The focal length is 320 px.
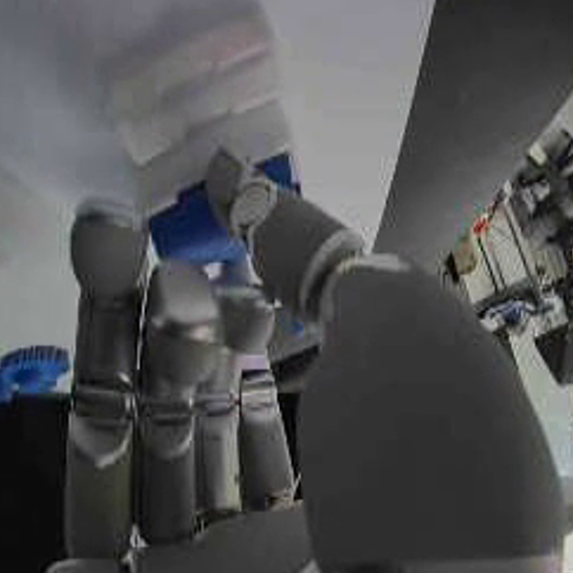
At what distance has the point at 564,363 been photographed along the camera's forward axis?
2.404 metres

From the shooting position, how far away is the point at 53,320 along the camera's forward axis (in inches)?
7.30

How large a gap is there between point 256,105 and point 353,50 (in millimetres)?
41

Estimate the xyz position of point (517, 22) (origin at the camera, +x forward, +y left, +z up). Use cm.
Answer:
(11.0, -10.9, 10.5)

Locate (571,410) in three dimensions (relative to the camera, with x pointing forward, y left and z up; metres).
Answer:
(2.463, -3.071, -1.000)

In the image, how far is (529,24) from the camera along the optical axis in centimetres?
11.2

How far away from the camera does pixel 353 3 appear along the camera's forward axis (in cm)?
9.1

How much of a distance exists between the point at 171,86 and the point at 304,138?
0.068m

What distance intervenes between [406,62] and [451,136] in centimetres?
8.1

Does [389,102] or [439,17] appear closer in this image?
[439,17]

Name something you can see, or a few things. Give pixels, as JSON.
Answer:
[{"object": "blue block", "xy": [207, 216]}]

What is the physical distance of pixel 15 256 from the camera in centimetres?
12.4

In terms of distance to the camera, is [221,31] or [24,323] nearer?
[221,31]

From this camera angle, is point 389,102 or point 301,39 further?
point 389,102

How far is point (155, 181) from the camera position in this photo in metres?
0.119

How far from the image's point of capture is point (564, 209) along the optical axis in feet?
5.880

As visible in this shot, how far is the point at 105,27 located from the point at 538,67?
0.215 metres

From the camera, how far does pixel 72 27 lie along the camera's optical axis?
0.066 meters
